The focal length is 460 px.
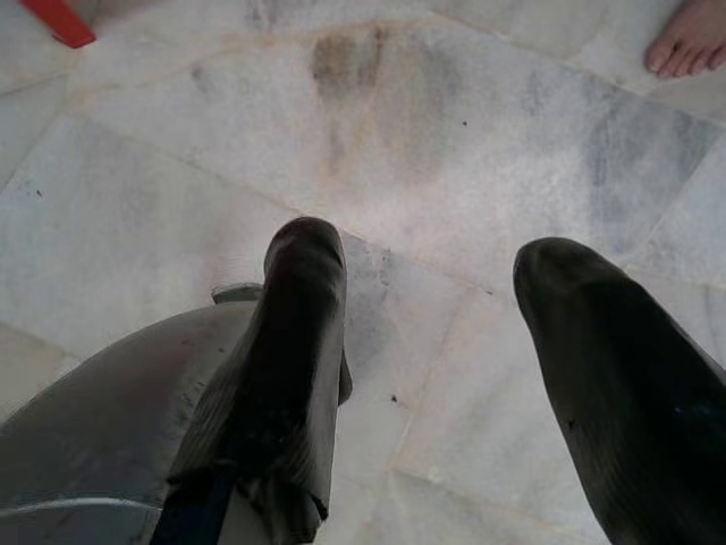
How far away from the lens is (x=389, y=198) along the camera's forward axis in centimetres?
63.2

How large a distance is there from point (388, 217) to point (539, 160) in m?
0.22

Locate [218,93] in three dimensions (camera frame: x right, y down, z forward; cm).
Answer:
(-20.3, -24.7, 63.9)

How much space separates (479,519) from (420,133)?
21.34 inches

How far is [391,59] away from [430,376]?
438 millimetres

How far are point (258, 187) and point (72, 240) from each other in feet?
0.92

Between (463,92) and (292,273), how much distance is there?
0.62 meters

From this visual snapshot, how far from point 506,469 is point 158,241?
583mm

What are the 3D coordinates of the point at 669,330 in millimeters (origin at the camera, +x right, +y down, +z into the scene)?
(44, 9, 66)

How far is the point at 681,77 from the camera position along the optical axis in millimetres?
621

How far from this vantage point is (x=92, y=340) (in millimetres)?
657

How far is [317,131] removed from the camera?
0.63 metres

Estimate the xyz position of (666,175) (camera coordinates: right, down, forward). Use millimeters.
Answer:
(419, -131, 631)

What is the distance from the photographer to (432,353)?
63.3 cm

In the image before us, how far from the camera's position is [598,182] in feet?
2.07

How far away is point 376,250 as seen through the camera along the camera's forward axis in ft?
2.08

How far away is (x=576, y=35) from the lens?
620 mm

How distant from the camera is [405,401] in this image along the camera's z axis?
0.64 metres
